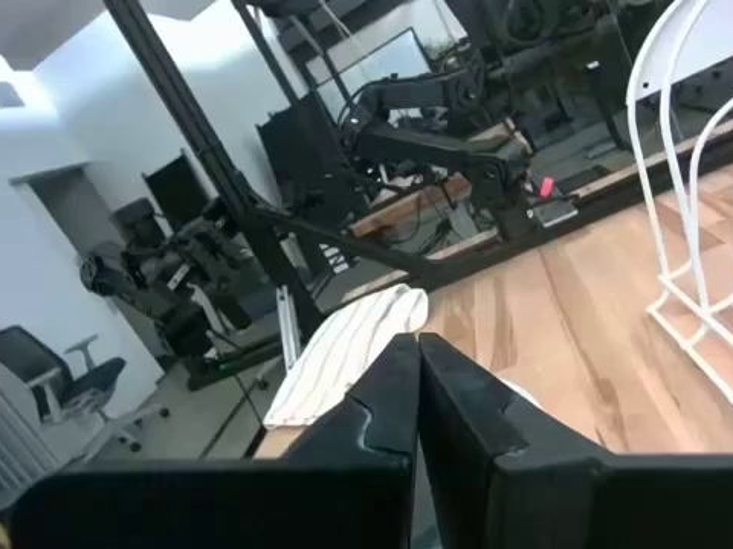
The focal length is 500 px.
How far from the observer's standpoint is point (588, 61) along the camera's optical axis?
553 millimetres

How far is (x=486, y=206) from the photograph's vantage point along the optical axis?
0.717m

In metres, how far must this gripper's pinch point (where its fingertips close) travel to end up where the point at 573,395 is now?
0.328

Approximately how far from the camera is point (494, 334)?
0.544m

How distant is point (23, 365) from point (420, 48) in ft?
12.631

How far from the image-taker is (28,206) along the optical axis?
12.476 feet

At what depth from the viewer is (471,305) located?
64.8cm

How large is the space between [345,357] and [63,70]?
15.359 ft

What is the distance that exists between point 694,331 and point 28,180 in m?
4.583

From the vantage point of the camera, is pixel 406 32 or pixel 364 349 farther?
pixel 406 32

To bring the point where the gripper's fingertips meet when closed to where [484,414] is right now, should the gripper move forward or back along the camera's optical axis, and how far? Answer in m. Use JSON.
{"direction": "back", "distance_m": 0.039}

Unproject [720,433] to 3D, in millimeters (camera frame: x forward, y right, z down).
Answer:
(290, 212, 96)

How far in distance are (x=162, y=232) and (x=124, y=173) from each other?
397.0 centimetres

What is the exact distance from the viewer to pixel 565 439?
6.2cm

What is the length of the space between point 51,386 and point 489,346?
3.267 meters

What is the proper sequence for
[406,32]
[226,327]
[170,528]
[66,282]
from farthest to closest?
1. [406,32]
2. [66,282]
3. [226,327]
4. [170,528]

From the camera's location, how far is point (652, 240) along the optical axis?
0.554 metres

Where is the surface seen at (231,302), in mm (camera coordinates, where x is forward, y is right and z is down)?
(837, -223, 47)

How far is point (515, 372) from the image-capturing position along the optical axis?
459 mm

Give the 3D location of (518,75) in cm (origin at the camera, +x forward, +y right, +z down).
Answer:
(60.1, 18.7, -24.4)

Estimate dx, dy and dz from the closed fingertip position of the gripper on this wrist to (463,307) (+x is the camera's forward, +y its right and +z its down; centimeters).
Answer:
(54.5, 11.3, 2.5)

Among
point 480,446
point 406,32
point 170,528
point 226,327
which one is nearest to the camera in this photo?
point 170,528

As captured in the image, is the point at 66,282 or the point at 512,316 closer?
the point at 512,316

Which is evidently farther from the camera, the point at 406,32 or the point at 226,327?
the point at 406,32

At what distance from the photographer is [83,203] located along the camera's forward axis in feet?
13.895

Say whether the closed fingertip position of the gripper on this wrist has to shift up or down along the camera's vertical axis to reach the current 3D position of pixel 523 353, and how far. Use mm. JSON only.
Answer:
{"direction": "down", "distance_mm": 59}

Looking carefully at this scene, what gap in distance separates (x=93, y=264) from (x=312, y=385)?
450mm
